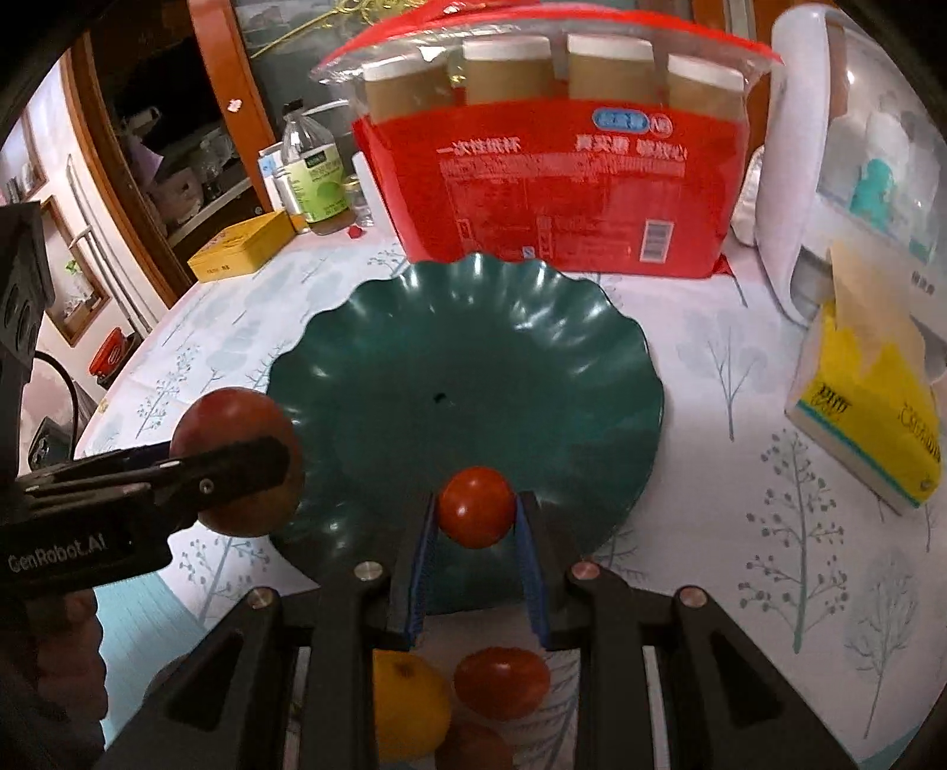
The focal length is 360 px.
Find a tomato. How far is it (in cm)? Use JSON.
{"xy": [477, 514], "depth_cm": 10.5}
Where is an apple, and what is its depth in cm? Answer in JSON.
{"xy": [235, 419], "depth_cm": 11.4}
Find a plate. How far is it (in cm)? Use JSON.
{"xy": [474, 332], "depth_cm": 23.9}
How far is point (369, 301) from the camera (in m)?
0.258
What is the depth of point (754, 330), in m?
0.212
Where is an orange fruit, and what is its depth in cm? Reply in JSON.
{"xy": [409, 705], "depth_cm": 8.7}
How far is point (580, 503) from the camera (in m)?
0.150
